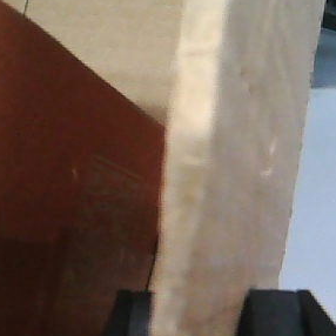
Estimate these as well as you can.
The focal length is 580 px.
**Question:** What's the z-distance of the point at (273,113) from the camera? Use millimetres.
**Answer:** It's 135 mm away.

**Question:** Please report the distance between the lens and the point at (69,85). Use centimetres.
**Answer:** Maybe 20.1 cm.

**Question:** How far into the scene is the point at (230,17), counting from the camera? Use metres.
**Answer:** 0.086 m or so.

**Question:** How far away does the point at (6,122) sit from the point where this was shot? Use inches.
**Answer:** Roughly 6.6 in.

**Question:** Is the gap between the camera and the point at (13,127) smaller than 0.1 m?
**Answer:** no

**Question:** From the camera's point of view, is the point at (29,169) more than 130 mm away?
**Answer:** yes

